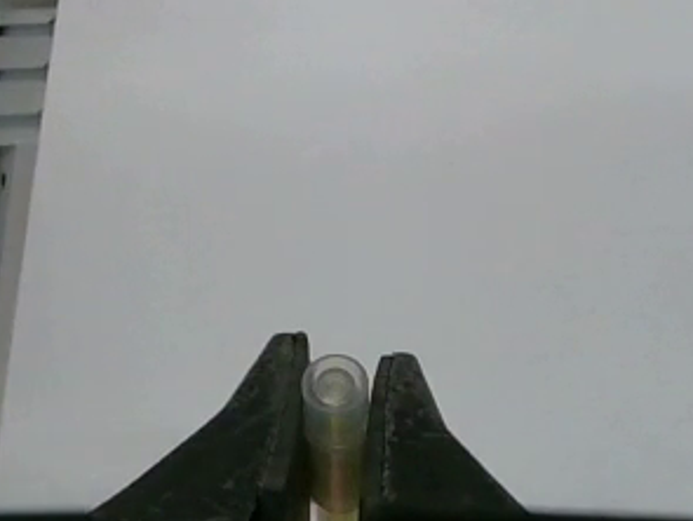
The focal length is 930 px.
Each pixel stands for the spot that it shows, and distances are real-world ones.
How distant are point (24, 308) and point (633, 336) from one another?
274 millimetres

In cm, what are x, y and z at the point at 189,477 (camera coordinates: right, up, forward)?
(-1.5, -2.1, 9.1)

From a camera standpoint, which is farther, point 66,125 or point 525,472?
point 66,125

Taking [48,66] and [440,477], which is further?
[48,66]

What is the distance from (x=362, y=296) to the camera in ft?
1.376

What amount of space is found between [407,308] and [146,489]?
1.085 feet

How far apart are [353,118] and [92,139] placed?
0.128 m

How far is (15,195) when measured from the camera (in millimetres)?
465

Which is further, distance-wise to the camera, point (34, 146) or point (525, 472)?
point (34, 146)

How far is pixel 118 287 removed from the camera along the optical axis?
0.425m

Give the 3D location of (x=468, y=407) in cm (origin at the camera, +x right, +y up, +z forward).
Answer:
(5.3, -6.3, 39.7)

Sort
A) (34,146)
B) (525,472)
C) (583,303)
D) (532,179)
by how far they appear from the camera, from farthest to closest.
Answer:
1. (34,146)
2. (532,179)
3. (583,303)
4. (525,472)

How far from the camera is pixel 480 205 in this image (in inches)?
17.24

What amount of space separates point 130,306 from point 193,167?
7.6cm

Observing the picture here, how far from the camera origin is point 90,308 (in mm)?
421

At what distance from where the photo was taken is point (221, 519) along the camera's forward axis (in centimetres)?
8.0

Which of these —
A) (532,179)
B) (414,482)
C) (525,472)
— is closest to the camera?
(414,482)

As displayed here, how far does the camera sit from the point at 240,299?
1.380ft

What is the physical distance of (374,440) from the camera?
10.2cm

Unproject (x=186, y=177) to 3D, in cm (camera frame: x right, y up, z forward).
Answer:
(-7.6, 4.0, 44.8)

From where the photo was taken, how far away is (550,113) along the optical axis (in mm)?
459

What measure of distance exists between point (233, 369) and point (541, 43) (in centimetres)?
23.1

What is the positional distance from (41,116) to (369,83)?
0.170 m
